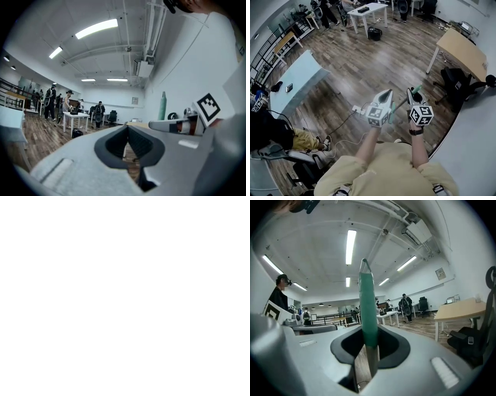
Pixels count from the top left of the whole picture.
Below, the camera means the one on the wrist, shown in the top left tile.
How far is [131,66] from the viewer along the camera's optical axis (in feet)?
8.352

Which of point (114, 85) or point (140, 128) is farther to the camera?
point (114, 85)

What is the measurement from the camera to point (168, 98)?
123.3 centimetres

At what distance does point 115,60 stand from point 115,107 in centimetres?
280.7

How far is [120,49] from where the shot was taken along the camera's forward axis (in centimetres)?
185.0

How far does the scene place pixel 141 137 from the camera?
68mm

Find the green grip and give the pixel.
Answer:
(162, 107)

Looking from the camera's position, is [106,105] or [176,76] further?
[106,105]

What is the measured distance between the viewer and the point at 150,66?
191.3cm

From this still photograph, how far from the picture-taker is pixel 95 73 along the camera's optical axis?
3.264m

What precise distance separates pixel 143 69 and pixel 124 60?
0.923 m

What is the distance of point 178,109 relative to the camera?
2.821 feet

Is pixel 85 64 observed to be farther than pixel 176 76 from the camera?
Yes

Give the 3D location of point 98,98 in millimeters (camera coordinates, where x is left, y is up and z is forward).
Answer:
(1858, -77, 4069)

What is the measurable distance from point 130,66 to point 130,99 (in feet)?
7.046

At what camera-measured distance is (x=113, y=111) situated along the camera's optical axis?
368.8cm

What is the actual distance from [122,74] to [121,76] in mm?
108

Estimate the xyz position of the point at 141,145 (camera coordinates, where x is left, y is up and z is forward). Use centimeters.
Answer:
(-2.4, -6.8, 6.6)
